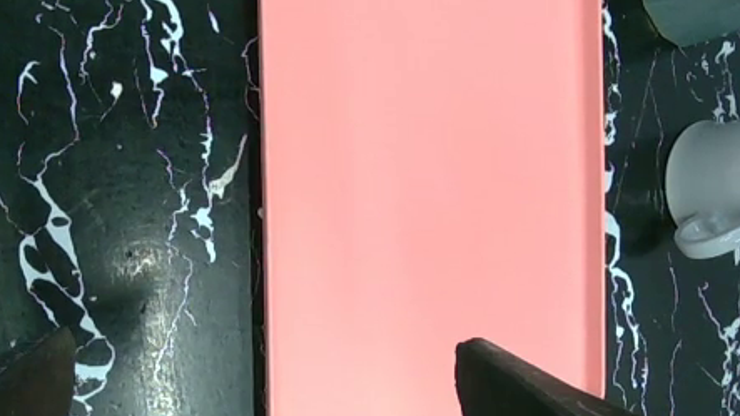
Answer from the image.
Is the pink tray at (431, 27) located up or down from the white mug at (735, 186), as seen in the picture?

up

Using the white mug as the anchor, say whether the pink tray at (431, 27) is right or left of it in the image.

left

